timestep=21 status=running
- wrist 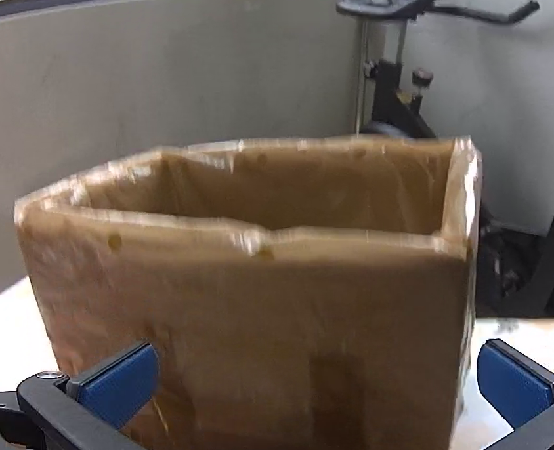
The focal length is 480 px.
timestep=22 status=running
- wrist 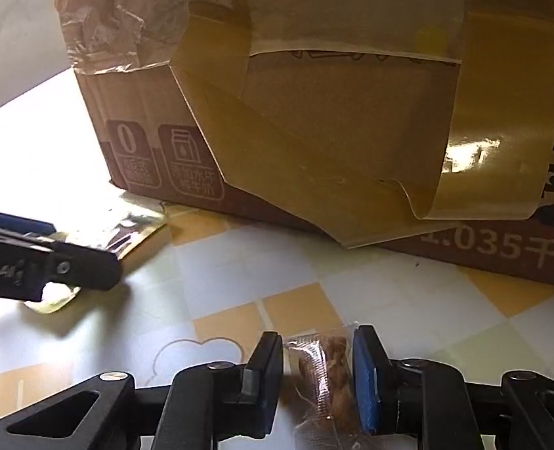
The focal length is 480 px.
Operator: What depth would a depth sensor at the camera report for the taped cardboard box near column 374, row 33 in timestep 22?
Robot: About 152 mm
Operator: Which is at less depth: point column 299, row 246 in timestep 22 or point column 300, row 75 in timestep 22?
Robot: Point column 300, row 75 in timestep 22
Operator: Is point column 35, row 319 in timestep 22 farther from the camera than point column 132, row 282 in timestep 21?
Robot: Nope
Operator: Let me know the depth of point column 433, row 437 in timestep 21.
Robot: About 234 mm
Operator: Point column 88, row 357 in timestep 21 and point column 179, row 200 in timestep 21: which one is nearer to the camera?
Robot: Point column 88, row 357 in timestep 21
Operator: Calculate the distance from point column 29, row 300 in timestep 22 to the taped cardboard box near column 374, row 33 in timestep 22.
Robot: About 152 mm
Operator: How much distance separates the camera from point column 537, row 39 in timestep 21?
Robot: About 1084 mm
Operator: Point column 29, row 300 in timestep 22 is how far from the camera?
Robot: About 162 mm
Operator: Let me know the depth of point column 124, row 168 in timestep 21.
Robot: About 433 mm
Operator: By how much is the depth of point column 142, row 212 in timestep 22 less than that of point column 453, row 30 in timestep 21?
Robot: 1039 mm
